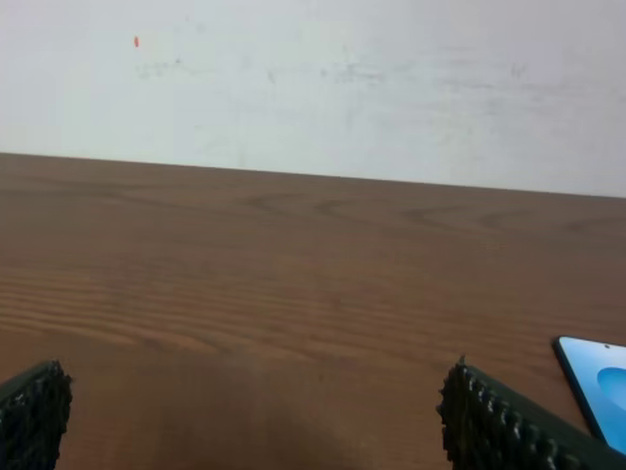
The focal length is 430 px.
lateral delta fingertips to the phone
In cm, please.
right: 26.4 cm
How deep is the phone relative to the fingertips, in the gripper's pointing direction, in cm?
16.0 cm
